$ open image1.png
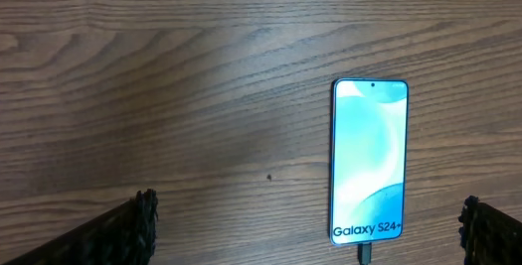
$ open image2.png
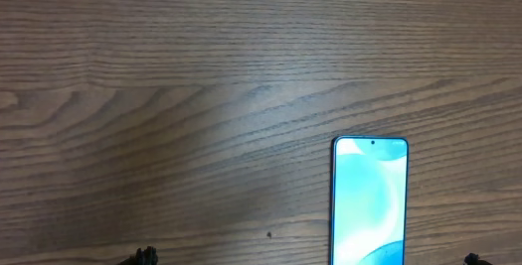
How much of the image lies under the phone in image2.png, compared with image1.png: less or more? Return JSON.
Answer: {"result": "less"}
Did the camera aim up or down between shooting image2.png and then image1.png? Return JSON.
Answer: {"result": "down"}
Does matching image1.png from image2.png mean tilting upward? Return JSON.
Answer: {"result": "no"}
